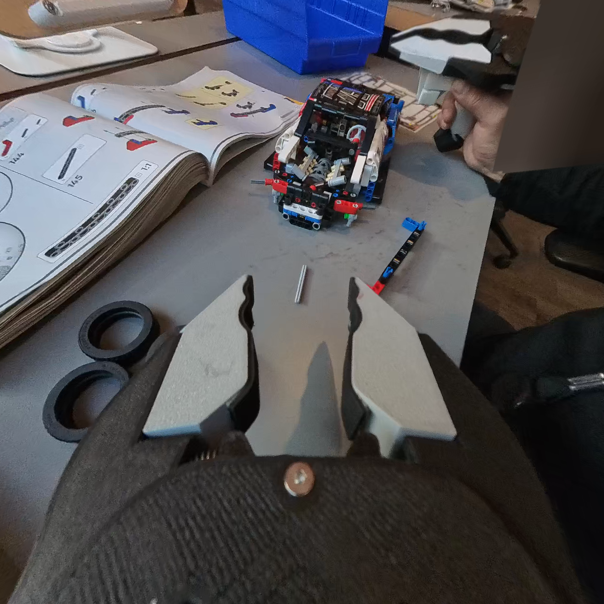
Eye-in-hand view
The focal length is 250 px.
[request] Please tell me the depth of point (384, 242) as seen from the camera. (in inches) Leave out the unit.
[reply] 10.2
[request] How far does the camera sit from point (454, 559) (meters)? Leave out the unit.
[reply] 0.040
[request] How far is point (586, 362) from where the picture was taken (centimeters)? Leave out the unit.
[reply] 17.3
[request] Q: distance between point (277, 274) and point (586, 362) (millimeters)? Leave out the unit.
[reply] 230
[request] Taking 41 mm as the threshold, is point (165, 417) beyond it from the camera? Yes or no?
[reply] Yes
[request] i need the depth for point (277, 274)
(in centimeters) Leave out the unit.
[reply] 22.0
